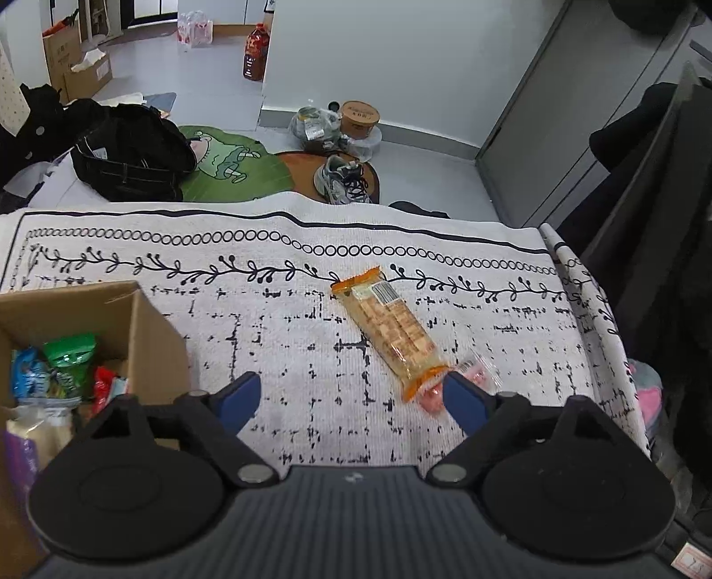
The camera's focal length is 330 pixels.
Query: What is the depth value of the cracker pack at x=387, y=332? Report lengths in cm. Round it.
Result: 23 cm.
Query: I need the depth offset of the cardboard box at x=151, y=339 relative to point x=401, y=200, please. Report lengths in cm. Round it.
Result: -88 cm.
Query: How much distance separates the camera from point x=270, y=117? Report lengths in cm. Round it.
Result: 103 cm.
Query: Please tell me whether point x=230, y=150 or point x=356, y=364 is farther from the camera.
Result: Point x=230, y=150.
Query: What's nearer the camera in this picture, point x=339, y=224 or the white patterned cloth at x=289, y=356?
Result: The white patterned cloth at x=289, y=356.
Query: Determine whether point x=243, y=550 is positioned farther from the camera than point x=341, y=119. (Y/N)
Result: N.
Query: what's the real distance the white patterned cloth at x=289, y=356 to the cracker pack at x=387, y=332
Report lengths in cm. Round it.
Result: 7 cm.
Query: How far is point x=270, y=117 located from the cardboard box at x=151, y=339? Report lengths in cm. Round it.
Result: 112 cm.
